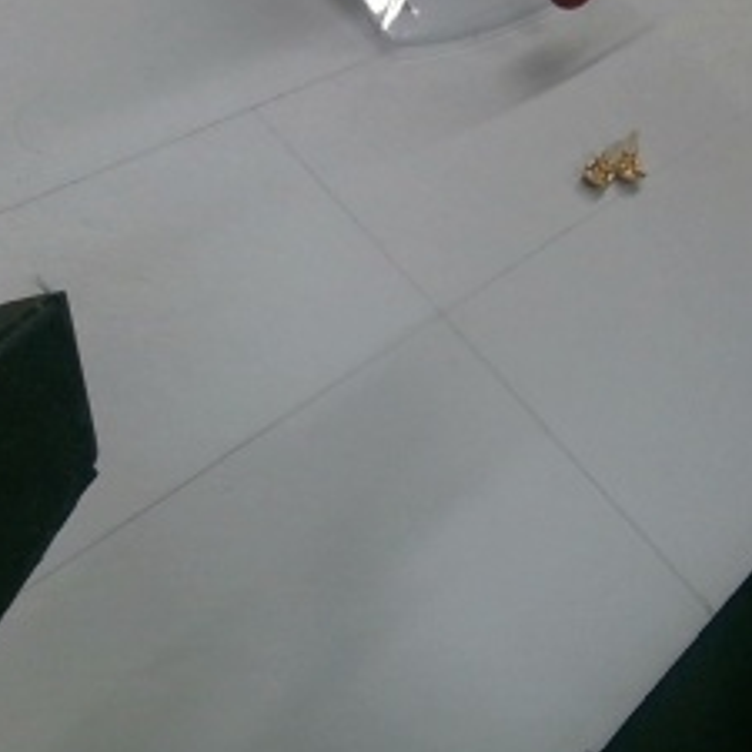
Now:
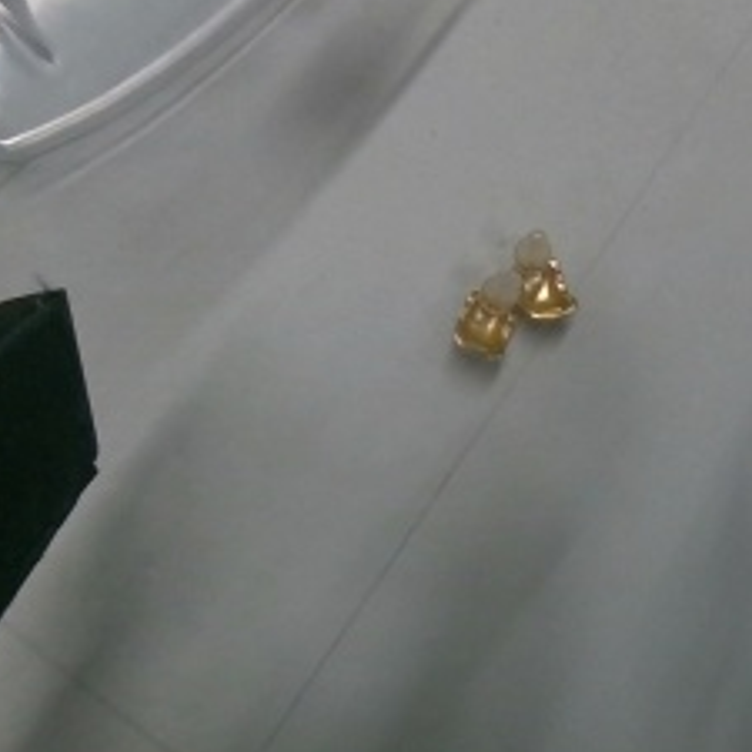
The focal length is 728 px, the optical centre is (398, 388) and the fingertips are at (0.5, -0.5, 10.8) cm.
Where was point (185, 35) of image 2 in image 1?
[476, 22]
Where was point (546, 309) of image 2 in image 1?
[631, 172]
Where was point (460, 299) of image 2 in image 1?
[590, 157]
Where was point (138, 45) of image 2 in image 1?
[454, 20]
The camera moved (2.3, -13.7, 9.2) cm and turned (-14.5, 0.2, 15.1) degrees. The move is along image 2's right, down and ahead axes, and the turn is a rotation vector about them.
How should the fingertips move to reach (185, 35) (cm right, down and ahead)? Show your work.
Same point in image 1: (476, 22)
Lens distortion: small
Without the rotation = (476, 22) rotated by (14.5, -0.2, -15.1) degrees = (344, -257)
Parallax in y = -257 - 35 = -292 px
Pixels from centre = -257 - 388 = -645 px
Depth = (focal length * move down - pixels from centre * move ahead) / parallax = (728 * (-13.7) - (-645) * 9.2) / (-292) = (-9973.6 - (-5934)) / (-292) = -4039.6 / (-292) = 13.8 cm
Right of the camera = (x - centre x) * depth / focal length = (185 - 398) * 13.8 / 728 = -4.0 cm
Down from the camera = (y - centre y) * depth / focal length = (35 - 388) * 13.8 / 728 = -6.7 cm
Offset = (right, down, depth) - fingertips = (-4.0, -6.7, 13.8) - (0.5, -0.5, 10.8) = (-4.5, -6.2, 3.0) cm
If I closed now, would that point be between the fingertips? no
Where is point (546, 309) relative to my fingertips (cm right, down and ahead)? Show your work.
Same point in image 1: (631, 172)
Lens distortion: small
Without the rotation = (631, 172) rotated by (14.5, -0.2, -15.1) degrees = (559, -111)
Parallax in y = -111 - 309 = -420 px
Pixels from centre = -111 - 388 = -499 px
Depth = (focal length * move down - pixels from centre * move ahead) / parallax = (728 * (-13.7) - (-499) * 9.2) / (-420) = (-9973.6 - (-4590.8)) / (-420) = -5382.8 / (-420) = 12.8 cm
Right of the camera = (x - centre x) * depth / focal length = (546 - 398) * 12.8 / 728 = 2.6 cm
Down from the camera = (y - centre y) * depth / focal length = (309 - 388) * 12.8 / 728 = -1.4 cm
Offset = (right, down, depth) - fingertips = (2.6, -1.4, 12.8) - (0.5, -0.5, 10.8) = (2.1, -0.9, 2.0) cm
If I closed now, would that point be between the fingertips? no
